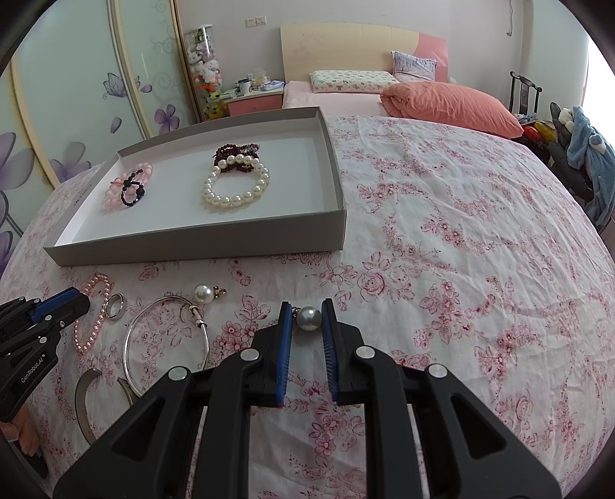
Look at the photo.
Which is the more distant of pixel (358, 366) and the grey pearl pendant at (311, 318)? Answer in a sentence. Answer: When pixel (358, 366) and the grey pearl pendant at (311, 318) are compared by camera distance, the farther is the grey pearl pendant at (311, 318).
what's the real distance the coral pillow at (450, 102) to the grey pearl pendant at (311, 318)
Answer in a sentence. Answer: The coral pillow at (450, 102) and the grey pearl pendant at (311, 318) are 1.157 m apart.
Camera distance of the rose-print sheet at (442, 250)? Answer in a sentence. Answer: The rose-print sheet at (442, 250) has a depth from the camera of 0.151 m.
What's the distance to pixel (341, 287) from the camera position? Tell me briefly. Answer: The depth of pixel (341, 287) is 0.139 m.
Let me know the depth of the coral pillow at (450, 102). Answer in a sentence. Answer: The distance between the lens and the coral pillow at (450, 102) is 0.774 m.
